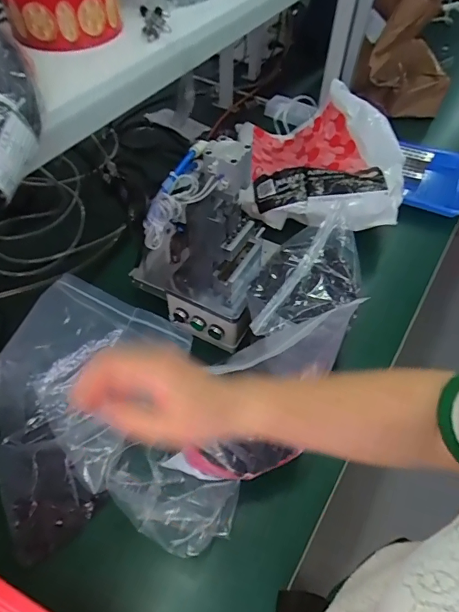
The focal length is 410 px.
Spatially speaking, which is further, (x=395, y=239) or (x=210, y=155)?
(x=395, y=239)

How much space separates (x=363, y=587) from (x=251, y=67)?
57.95 inches

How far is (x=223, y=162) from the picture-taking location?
56.4 cm

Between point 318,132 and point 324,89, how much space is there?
12.8cm

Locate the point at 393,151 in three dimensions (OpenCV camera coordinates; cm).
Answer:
(41.7, -39.3, 106.6)

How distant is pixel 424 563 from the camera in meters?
0.24

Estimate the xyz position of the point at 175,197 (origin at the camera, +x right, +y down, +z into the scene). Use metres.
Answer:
(-0.072, -0.145, 0.559)

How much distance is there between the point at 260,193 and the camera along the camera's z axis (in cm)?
91.4

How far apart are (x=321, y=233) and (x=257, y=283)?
13.2 cm

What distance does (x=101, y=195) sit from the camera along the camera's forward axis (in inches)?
41.02

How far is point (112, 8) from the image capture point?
557 mm

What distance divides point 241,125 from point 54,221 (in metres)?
0.58

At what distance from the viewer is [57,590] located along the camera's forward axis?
0.55 m

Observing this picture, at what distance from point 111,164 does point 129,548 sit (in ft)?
2.84

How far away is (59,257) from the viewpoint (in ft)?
3.04

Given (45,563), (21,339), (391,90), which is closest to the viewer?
(45,563)

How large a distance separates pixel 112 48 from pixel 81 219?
0.50 m

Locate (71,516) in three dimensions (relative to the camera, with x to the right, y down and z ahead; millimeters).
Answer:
(-225, 300, 579)

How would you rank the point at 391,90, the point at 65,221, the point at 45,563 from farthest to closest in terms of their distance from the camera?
the point at 391,90, the point at 65,221, the point at 45,563

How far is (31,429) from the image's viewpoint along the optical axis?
0.61 meters

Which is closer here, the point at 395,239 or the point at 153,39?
the point at 153,39

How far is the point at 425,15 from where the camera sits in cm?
109.6

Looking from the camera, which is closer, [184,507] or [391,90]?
[184,507]
